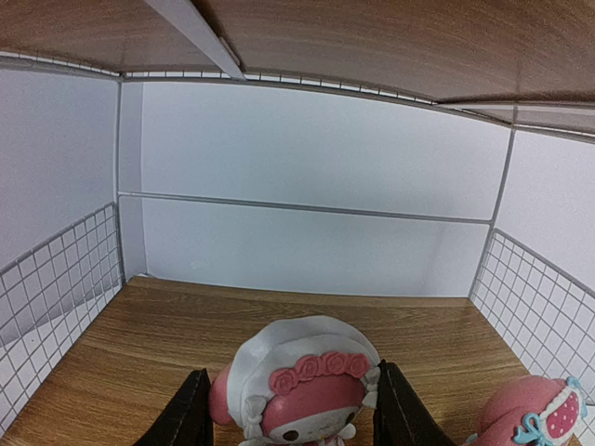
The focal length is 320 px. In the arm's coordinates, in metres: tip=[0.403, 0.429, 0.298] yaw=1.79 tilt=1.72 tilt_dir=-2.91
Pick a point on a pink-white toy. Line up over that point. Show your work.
Pink-white toy: pixel (296, 376)
Spot straight below the gripper: (288, 386)
Offset right in the image ≈ 0.000 m
Offset up in the image ≈ -0.013 m (as if seen from straight overhead; perspective puts the point's pixel above the landing spot)
Image right, in the arm's axes = (cos(yaw), sin(yaw)) = (cos(1.79), sin(1.79)) = (-0.217, 0.976)
Image up, in the arm's axes = (-sin(yaw), cos(yaw)) = (-0.976, -0.217)
Move = offset right * image right + offset up * image up = 0.000 * (-0.217, 0.976) + (-0.013) * (-0.976, -0.217) = (0.013, 0.003) m
Goal = tip + move = (0.403, 0.429) + (0.013, 0.003) = (0.416, 0.432) m
Length of the move = sqrt(0.013^2 + 0.003^2) = 0.013 m
Lined up to begin with (within 0.02 m)? 0.013 < 0.02, so yes
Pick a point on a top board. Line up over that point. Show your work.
Top board: pixel (371, 46)
Spot straight below the gripper: (288, 386)
Offset right in the image ≈ 0.019 m
Offset up in the image ≈ 0.037 m
Image right, in the arm's axes = (cos(yaw), sin(yaw)) = (cos(1.79), sin(1.79)) = (-0.217, 0.976)
Image up, in the arm's axes = (-sin(yaw), cos(yaw)) = (-0.976, -0.217)
Move = offset right * image right + offset up * image up = 0.019 * (-0.217, 0.976) + 0.037 * (-0.976, -0.217) = (-0.040, 0.011) m
Goal = tip + move = (0.403, 0.429) + (-0.040, 0.011) = (0.363, 0.440) m
Length of the move = sqrt((-0.040)^2 + 0.011^2) = 0.041 m
Lined up to begin with (within 0.02 m)? 0.041 >= 0.02, so no
